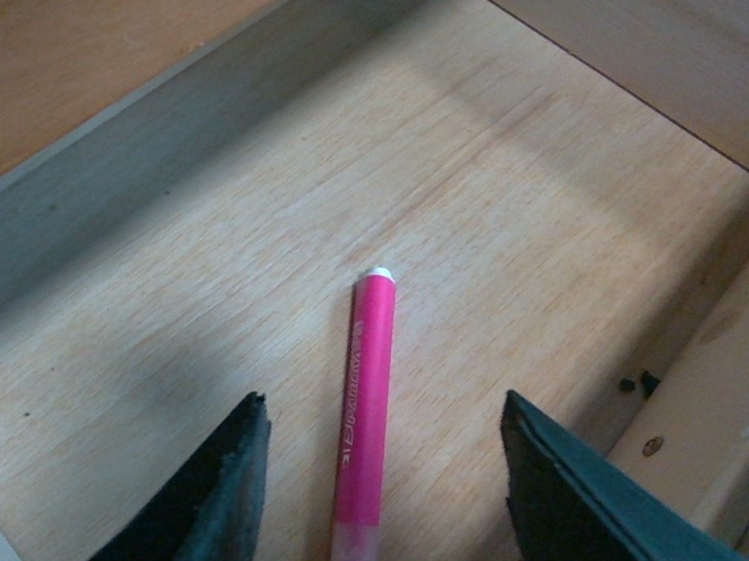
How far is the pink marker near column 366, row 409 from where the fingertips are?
3.8 in
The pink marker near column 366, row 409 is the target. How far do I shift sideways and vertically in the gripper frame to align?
right: 0.2 in, down: 2.4 in
